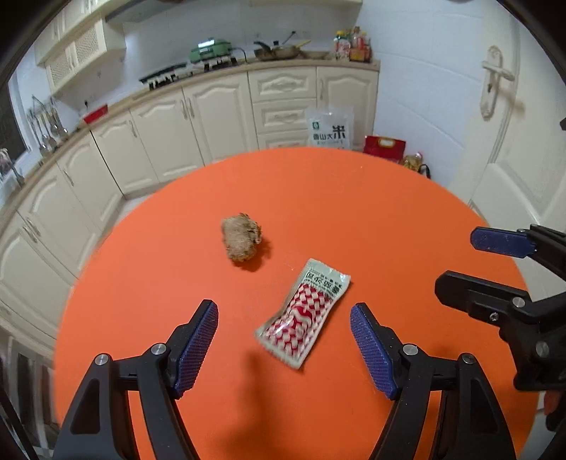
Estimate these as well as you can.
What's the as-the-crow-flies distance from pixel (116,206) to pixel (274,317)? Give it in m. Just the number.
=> 1.700
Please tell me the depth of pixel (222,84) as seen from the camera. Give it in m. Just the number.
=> 0.940
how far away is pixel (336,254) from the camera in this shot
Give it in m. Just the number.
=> 0.177
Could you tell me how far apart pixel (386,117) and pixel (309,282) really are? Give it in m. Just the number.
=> 1.280
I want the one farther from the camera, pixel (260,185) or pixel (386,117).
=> pixel (386,117)
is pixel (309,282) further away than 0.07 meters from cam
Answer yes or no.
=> yes
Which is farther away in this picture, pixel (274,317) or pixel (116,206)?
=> pixel (116,206)
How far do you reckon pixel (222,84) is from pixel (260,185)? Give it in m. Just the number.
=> 1.122
